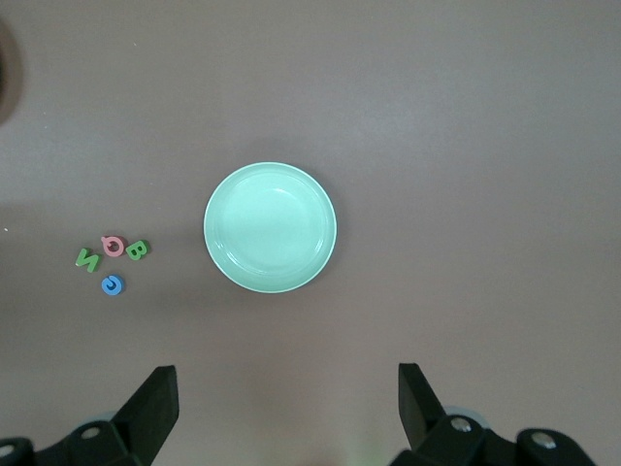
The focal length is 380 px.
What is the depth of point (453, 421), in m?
0.105
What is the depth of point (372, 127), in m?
0.560
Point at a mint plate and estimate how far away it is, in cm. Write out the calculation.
Pixel: (270, 228)
Edges: (203, 227), (337, 227)
Size in the image = 337 - 203 = 134 px
Physical size ~ 19.9 cm
Distance from the camera = focal length * physical size / size in the image = 380 * 19.9 / 134 = 56.4 cm
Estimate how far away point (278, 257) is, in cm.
59.0
